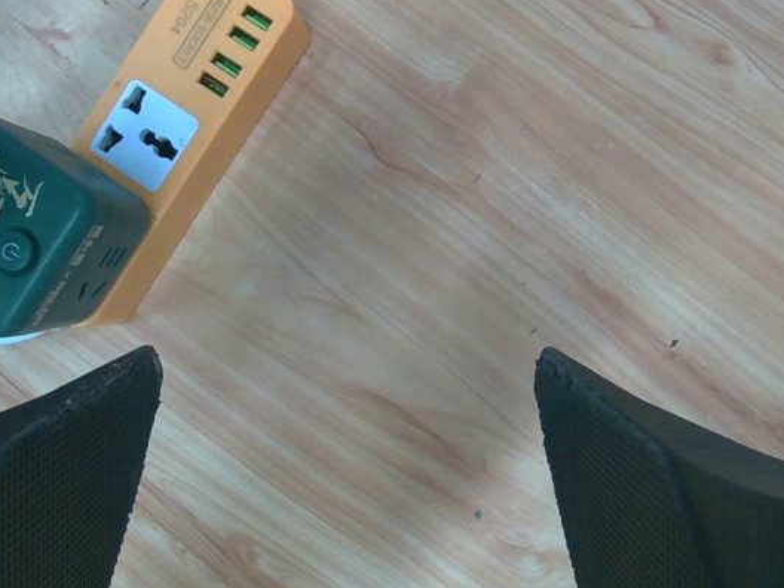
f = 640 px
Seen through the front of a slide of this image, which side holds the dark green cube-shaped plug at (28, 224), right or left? Left.
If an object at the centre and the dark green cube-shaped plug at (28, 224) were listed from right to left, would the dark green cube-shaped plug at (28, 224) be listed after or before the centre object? After.
